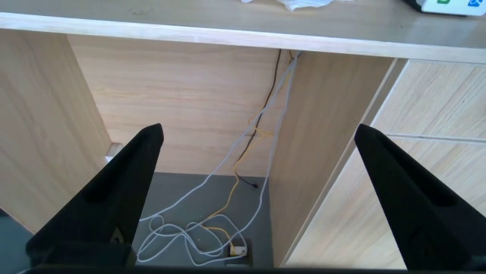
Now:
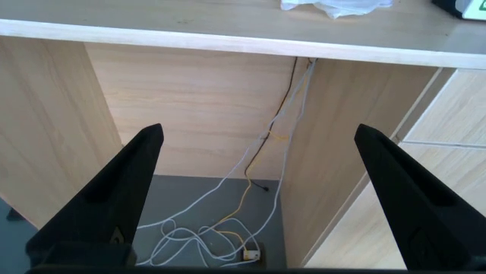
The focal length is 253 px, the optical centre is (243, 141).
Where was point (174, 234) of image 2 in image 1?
[162, 229]
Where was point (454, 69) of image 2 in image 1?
[406, 60]
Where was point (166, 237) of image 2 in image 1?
[154, 233]
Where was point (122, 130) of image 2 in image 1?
[110, 127]
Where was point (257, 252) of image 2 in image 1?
[244, 248]
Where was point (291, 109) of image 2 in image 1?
[277, 105]
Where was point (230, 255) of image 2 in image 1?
[217, 251]
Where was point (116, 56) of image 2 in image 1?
[100, 52]
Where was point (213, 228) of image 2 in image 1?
[201, 224]
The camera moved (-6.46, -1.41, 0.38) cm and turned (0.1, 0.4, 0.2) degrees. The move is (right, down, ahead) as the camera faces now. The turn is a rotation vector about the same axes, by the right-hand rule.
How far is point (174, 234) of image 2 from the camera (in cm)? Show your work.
In image 1: (162, 229)
Lens distortion: small
With the camera's turn undone = (162, 229) rotated by (-0.1, -0.4, -0.2) degrees = (160, 230)
Shift in x = 160 - 174 = -14 px
Pixels from centre = 160 - 243 = -83 px
Depth = (focal length * move right - pixels from centre * move ahead) / shift = (253 * (-6.46) - (-83) * 0.38) / (-14) = (-1634.38 - (-31.54)) / (-14) = -1602.84 / (-14) = 114.5 cm
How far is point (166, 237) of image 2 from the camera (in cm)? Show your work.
In image 1: (154, 233)
Lens distortion: small
With the camera's turn undone = (154, 233) rotated by (-0.1, -0.4, -0.2) degrees = (152, 234)
Shift in x = 152 - 166 = -14 px
Pixels from centre = 152 - 243 = -91 px
Depth = (focal length * move right - pixels from centre * move ahead) / shift = (253 * (-6.46) - (-91) * 0.38) / (-14) = (-1634.38 - (-34.58)) / (-14) = -1599.8 / (-14) = 114.3 cm
